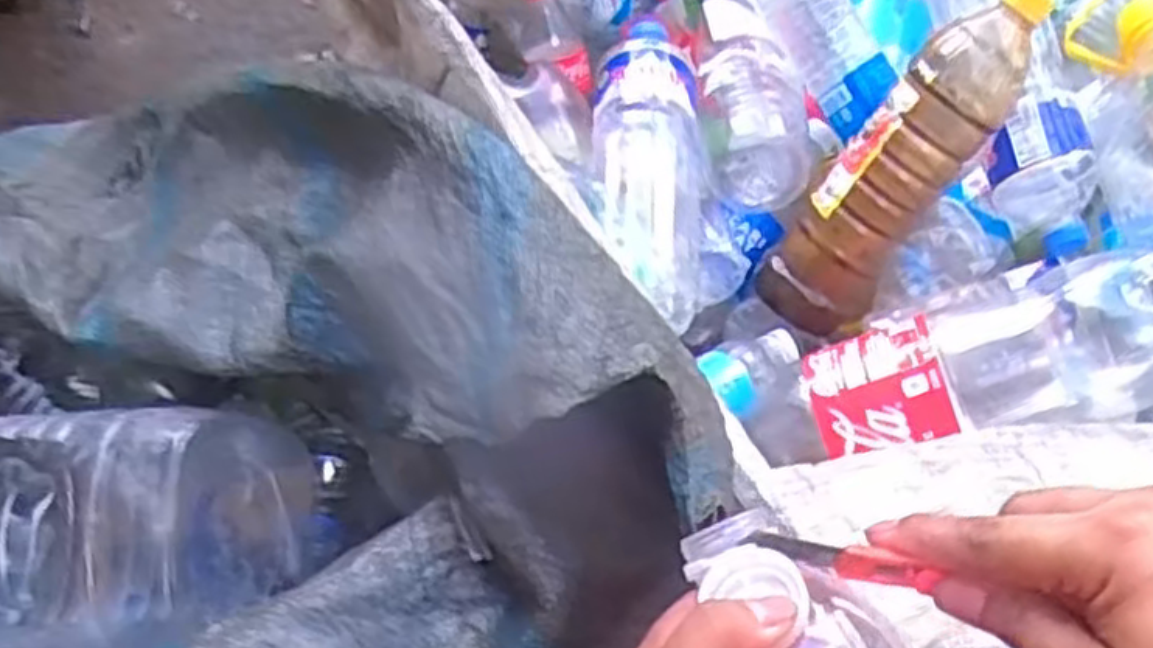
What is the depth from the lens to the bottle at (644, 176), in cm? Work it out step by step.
Edges: (642, 21), (681, 333)
True span parallel to the image plane ≈ 21.6 cm
Apparent span = sqrt((681 - 642)^2 + (333 - 21)^2) = 314 px
Focal length ≈ 1080 px
Distance from the camera = focal length * true span / apparent span = 1080 * 21.6 / 314 = 74.3 cm
